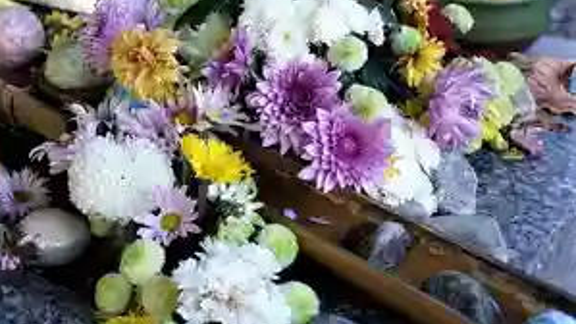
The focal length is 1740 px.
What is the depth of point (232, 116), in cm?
137.0
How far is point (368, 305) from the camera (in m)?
1.339
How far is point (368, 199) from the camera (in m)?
1.364
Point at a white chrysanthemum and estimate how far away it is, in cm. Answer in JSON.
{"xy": [305, 18], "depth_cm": 137.0}
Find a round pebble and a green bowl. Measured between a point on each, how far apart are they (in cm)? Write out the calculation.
Round pebble: at (56, 236), depth ~ 141.2 cm
Green bowl: at (505, 12), depth ~ 219.4 cm
Offset in the image plane ~ 58.6 cm
Depth offset = 219.4 - 141.2 = 78.2 cm
Total distance = sqrt(offset in the image plane**2 + depth offset**2) = sqrt(58.6**2 + 78.2**2) = 97.7 cm
